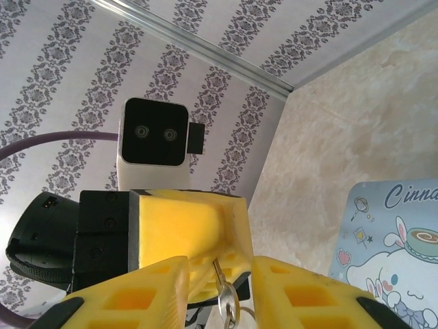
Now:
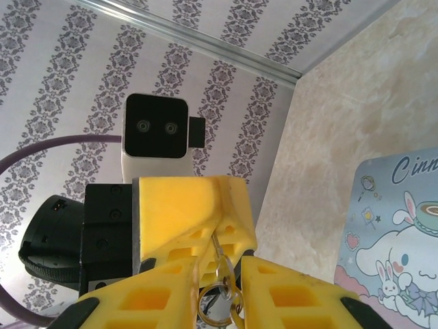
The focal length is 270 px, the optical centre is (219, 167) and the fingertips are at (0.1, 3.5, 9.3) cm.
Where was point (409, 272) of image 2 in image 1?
[398, 291]
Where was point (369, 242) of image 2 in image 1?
[361, 261]
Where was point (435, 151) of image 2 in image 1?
[427, 183]
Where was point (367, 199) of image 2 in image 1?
[360, 220]
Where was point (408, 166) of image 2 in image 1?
[401, 194]
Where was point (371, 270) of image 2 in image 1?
[361, 286]
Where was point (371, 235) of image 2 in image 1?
[362, 254]
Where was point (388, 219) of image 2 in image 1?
[379, 240]
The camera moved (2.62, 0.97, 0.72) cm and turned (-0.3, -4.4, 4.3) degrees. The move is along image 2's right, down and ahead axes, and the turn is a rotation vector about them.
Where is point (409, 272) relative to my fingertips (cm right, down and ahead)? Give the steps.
Match in image 1: (398, 291)
Lens distortion: small
With the camera's turn undone = (398, 291) rotated by (0.3, 4.4, -4.3) degrees = (439, 281)
Disparity in x = 439 − 409 = 30 px
Pixels from centre = 439 − 219 = 220 px
Depth = (focal length × move right − pixels from centre × move ahead) / disparity = (270 × 2.62 − 220 × 0.72) / 30 = (707.4 − 158.4) / 30 = 549 / 30 = 18.3 cm
Right of the camera ≈ 13.1 cm
Down from the camera ≈ 7.2 cm
From the fingertips = (right, down, depth) − fingertips = (13.1, 7.2, 18.3) − (0.1, 3.5, 9.3) = (13.0, 3.7, 9.0) cm
Is that point where the fingertips would close? no
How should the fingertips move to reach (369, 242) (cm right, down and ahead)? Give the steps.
Match in image 1: (361, 261)
Lens distortion: small
With the camera's turn undone = (361, 261) rotated by (0.3, 4.4, -4.3) degrees = (395, 252)
Disparity in x = 395 − 369 = 26 px
Pixels from centre = 395 − 219 = 176 px
Depth = (focal length × move right − pixels from centre × move ahead) / disparity = (270 × 2.62 − 176 × 0.72) / 26 = (707.4 − 126.72) / 26 = 580.68 / 26 = 22.3 cm
Right of the camera ≈ 12.6 cm
Down from the camera ≈ 6.3 cm
From the fingertips = (right, down, depth) − fingertips = (12.6, 6.3, 22.3) − (0.1, 3.5, 9.3) = (12.5, 2.8, 13.0) cm
Is that point where the fingertips would close? no
